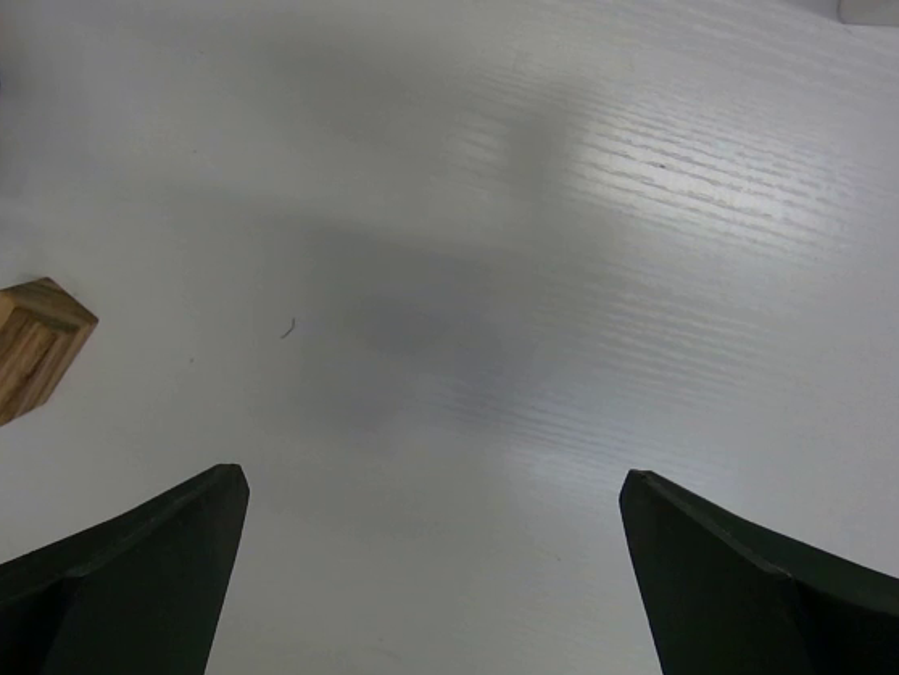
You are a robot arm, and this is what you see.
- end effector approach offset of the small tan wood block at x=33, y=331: 0.111 m
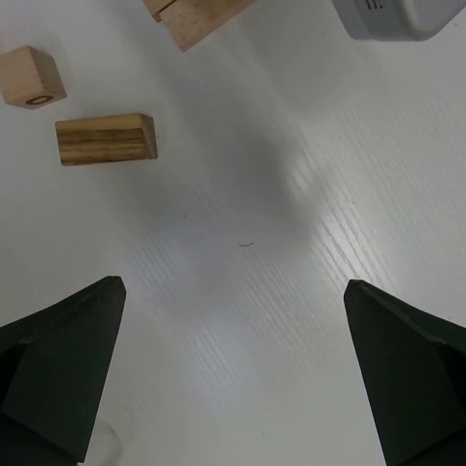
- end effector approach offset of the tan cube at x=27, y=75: 0.163 m
